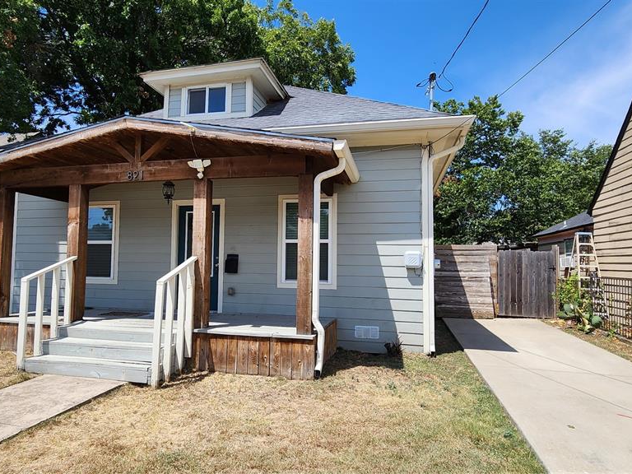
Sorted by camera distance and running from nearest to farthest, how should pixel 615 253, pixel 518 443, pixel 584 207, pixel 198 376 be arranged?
1. pixel 518 443
2. pixel 198 376
3. pixel 615 253
4. pixel 584 207

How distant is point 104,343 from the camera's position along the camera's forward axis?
461cm

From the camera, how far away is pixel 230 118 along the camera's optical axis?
23.5 ft

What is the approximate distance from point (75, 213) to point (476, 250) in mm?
8079

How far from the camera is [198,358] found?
15.1ft

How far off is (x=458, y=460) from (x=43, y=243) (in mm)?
7425

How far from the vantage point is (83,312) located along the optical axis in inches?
213

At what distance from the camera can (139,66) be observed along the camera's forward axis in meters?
13.3

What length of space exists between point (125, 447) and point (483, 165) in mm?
21031

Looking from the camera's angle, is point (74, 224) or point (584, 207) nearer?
point (74, 224)

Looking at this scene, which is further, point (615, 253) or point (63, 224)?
point (615, 253)

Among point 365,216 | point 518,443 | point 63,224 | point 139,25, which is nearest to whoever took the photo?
point 518,443

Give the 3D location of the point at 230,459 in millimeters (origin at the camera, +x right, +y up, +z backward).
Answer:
(-565, -1453, -2614)

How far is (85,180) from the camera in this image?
5162mm

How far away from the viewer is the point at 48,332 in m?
4.95

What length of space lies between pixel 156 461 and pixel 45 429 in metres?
1.09

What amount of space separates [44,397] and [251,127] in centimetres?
435

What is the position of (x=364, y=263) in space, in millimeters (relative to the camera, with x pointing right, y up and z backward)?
(688, -381, -5836)

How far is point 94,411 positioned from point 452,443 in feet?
9.51

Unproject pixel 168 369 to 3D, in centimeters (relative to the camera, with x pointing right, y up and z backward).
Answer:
(-156, -140, -417)

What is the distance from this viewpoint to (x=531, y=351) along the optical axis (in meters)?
6.04

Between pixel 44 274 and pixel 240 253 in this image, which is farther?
pixel 240 253

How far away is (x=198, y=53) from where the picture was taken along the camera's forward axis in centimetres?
1441
